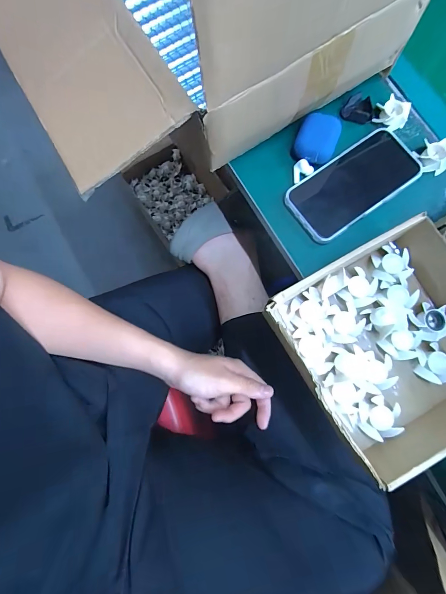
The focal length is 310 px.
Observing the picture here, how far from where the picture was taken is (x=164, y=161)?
1085mm

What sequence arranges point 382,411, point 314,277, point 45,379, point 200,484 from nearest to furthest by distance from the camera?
point 314,277
point 382,411
point 45,379
point 200,484

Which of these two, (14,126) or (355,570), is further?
(14,126)

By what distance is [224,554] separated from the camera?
1.194 feet

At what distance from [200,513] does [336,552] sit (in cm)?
16.6

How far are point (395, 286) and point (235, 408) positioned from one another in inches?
9.53

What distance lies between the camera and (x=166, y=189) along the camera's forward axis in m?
1.080

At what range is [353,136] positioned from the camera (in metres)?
0.406

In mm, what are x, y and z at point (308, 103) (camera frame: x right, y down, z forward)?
(100, -228, 360)

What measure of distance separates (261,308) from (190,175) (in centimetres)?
75.9

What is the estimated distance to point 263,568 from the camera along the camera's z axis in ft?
1.132

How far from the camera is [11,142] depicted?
1.265 meters

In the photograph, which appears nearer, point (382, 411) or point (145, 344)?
point (382, 411)

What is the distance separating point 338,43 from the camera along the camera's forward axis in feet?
0.980

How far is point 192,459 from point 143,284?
285 millimetres

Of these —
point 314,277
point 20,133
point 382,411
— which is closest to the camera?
point 314,277

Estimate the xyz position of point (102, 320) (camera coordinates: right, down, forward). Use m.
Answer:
(-0.152, 0.029, 0.385)

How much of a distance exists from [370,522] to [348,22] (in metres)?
0.506

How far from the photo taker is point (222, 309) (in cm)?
48.9

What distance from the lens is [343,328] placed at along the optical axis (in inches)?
13.67

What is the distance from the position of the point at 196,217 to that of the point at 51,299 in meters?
0.246

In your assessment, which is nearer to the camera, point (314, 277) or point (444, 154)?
point (314, 277)

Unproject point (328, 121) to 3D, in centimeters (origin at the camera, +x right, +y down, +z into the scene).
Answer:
(13.6, -22.6, 39.4)
